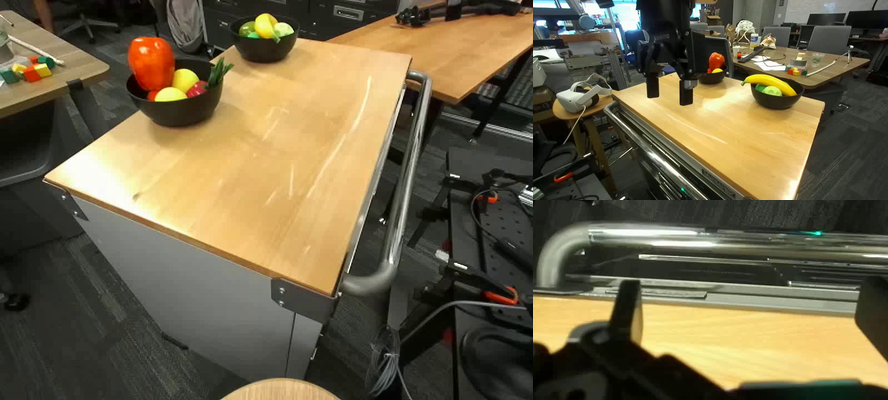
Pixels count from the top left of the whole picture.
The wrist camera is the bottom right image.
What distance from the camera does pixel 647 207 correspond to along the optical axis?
1.22m

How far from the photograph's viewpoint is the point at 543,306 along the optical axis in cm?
33.1

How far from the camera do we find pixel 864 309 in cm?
15.9

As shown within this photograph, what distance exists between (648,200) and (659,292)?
0.94 m

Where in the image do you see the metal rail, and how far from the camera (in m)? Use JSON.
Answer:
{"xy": [780, 243], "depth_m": 0.373}

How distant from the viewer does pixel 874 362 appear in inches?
12.02

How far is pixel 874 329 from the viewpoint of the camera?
153mm

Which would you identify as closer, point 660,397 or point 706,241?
point 660,397

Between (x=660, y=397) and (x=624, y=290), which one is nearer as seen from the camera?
(x=660, y=397)

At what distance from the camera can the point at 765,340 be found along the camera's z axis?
31.4cm

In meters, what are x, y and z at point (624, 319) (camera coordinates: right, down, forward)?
(-0.027, 0.006, 0.121)

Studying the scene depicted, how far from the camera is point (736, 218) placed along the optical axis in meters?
1.20

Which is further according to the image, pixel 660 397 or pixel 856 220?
pixel 856 220

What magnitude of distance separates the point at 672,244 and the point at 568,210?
1.01 meters

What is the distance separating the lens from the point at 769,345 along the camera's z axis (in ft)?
1.03

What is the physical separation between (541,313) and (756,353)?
0.18 m

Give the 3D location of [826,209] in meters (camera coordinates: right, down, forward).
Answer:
(0.345, -0.268, 1.172)
